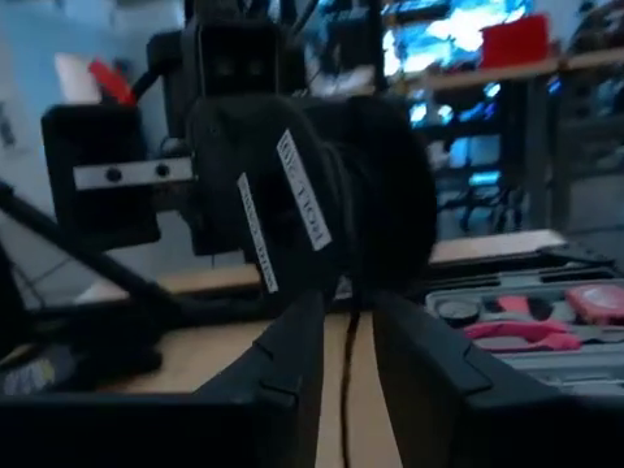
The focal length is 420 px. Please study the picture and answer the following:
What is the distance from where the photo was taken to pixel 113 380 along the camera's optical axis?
439mm

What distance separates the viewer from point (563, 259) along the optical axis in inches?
19.69

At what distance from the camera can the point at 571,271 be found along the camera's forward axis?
0.475 m

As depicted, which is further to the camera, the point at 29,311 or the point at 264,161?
the point at 29,311

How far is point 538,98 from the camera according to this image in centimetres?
213.6

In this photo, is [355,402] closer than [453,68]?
Yes

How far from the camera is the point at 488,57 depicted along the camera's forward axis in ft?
6.341

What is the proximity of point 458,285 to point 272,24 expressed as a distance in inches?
14.31

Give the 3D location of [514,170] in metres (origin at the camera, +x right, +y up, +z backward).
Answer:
(1.221, 0.381, -2.561)

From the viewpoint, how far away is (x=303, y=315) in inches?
3.45

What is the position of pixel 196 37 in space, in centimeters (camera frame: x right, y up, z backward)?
(-5.9, 10.0, -21.3)

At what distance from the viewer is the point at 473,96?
2.511m

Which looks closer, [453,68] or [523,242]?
[523,242]

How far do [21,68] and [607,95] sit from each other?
399.6cm

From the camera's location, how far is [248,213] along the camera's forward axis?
17.4cm

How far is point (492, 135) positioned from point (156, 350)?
255.0cm

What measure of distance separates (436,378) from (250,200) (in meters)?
0.122

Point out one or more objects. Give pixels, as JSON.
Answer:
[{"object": "cord", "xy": [346, 380]}]
